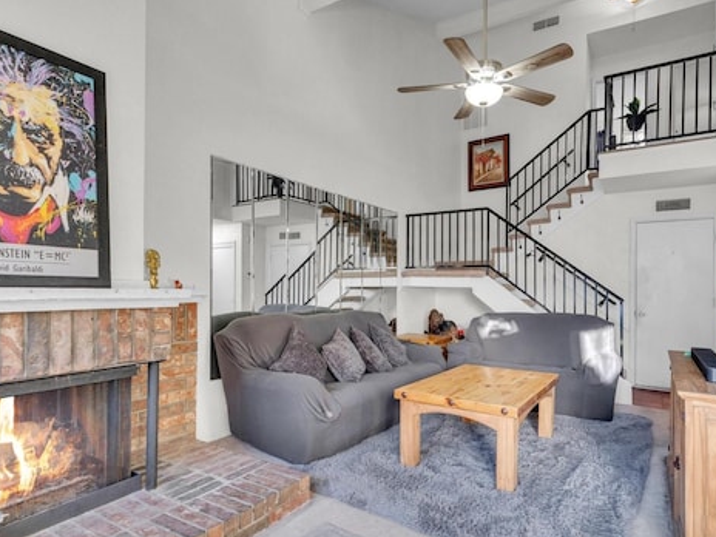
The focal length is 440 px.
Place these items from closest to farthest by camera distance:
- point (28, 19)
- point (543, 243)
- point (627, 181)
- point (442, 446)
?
point (28, 19) → point (442, 446) → point (627, 181) → point (543, 243)

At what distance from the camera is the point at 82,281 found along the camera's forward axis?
2177mm

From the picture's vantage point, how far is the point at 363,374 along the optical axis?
12.1 ft

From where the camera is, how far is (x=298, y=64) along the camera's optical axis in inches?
170

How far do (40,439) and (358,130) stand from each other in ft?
13.4

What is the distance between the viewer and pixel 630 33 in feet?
19.8

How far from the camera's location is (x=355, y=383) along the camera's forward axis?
11.2ft

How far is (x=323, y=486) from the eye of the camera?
101 inches

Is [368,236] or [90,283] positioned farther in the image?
[368,236]

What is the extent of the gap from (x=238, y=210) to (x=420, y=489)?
8.02ft

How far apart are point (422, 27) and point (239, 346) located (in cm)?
530

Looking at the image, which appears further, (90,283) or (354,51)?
(354,51)

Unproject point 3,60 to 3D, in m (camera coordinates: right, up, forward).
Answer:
(-1.47, 0.86, 2.01)

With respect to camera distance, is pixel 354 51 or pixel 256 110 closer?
pixel 256 110

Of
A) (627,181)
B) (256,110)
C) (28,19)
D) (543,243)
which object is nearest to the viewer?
(28,19)

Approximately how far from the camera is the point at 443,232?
265 inches

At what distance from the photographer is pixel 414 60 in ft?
20.1

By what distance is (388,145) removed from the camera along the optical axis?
5.65 metres

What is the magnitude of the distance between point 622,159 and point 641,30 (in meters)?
2.58

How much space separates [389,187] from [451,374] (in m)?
2.97

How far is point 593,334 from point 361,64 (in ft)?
12.6

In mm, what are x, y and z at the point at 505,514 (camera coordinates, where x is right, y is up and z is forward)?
(744, -1240, 2123)

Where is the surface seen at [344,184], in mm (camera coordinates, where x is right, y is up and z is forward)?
(-126, 909, 4909)
